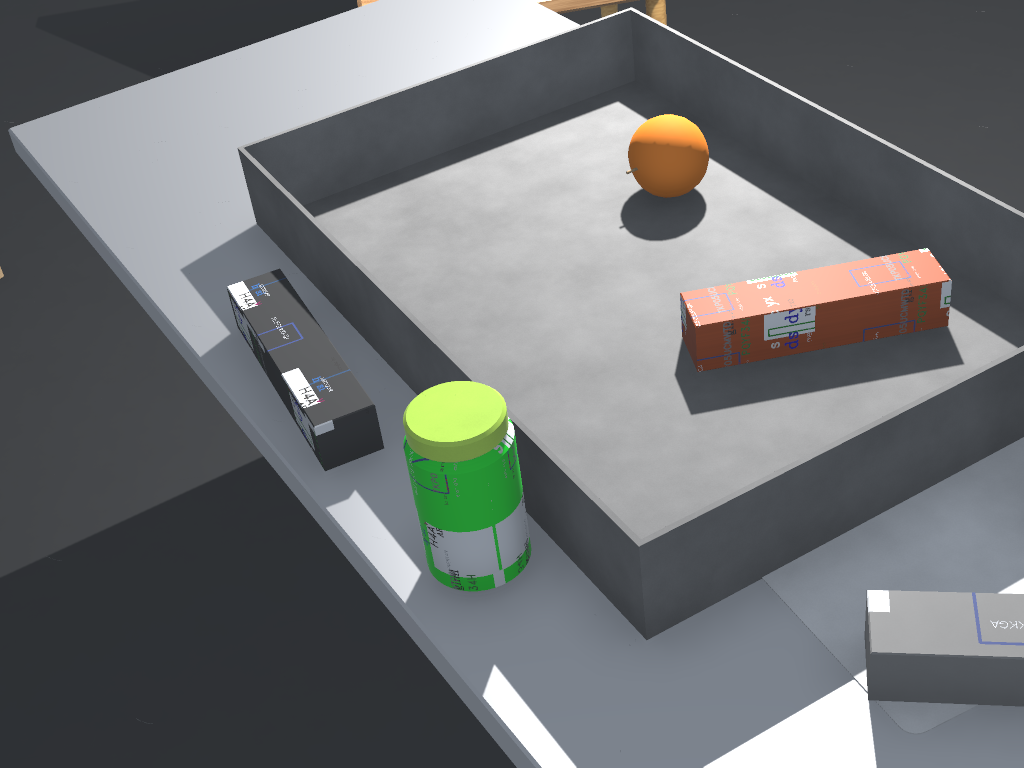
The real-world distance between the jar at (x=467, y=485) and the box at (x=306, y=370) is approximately 23.7 cm.
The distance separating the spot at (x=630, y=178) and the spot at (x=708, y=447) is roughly 36.6 cm.
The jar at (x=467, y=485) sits 83.1 cm from the camera.
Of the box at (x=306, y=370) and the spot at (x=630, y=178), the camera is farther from the spot at (x=630, y=178).
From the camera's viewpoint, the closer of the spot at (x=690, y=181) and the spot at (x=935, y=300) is the spot at (x=935, y=300).
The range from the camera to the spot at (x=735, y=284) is 104.3 cm.
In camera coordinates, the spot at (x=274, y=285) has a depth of 111.8 cm.
